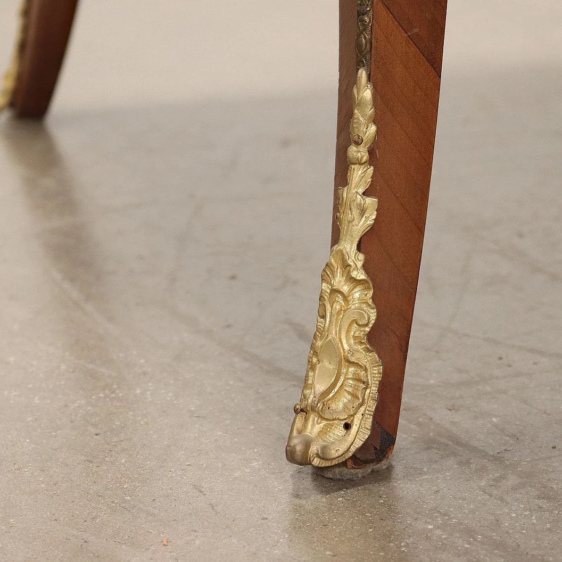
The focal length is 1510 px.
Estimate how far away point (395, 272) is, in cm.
65.1
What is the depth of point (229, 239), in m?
0.899
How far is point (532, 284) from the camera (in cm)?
82.3
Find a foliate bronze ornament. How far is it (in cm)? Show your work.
Pixel: (343, 319)
Edges: (326, 466), (364, 71)
Size in the image = √((364 − 326)² + (466 − 71)²) = 397 px
Real size ≈ 17.0 cm
Distance from the camera = focal length × real size ÷ size in the image = 1510 × 17.0 ÷ 397 = 64.7 cm
